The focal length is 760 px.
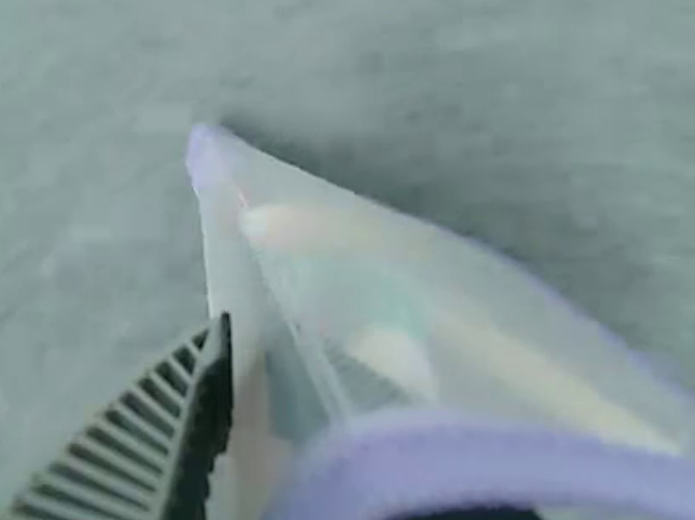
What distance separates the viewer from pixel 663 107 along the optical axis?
34.5 cm

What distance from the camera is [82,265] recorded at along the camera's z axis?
0.934 ft

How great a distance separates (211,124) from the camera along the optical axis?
0.307 meters

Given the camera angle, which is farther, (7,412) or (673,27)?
(673,27)

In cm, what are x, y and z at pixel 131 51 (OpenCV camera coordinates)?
(-9.0, -8.7, 31.0)

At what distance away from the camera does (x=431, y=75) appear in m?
0.330

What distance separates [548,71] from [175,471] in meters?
0.288

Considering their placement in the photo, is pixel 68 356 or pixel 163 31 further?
pixel 163 31

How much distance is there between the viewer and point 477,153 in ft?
1.063

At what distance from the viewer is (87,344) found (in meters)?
0.278

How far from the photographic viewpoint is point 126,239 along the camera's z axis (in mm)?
290

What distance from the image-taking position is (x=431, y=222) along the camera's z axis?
0.311 meters

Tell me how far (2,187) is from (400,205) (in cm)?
15.7

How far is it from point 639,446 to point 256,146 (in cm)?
17.9

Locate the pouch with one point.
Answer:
(436,349)

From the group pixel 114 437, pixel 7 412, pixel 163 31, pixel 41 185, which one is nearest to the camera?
pixel 114 437

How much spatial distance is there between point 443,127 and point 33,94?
0.169 meters

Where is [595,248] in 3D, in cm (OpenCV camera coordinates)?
(10.1, -0.5, 32.2)
